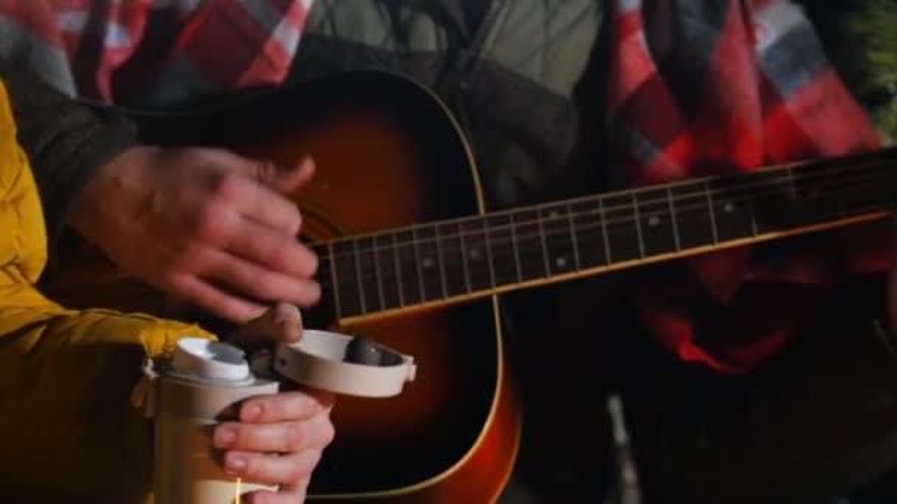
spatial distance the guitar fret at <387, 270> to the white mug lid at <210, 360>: 0.24 meters
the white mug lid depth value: 0.97 meters
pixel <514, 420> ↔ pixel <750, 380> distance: 0.19 meters
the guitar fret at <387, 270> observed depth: 1.18 meters
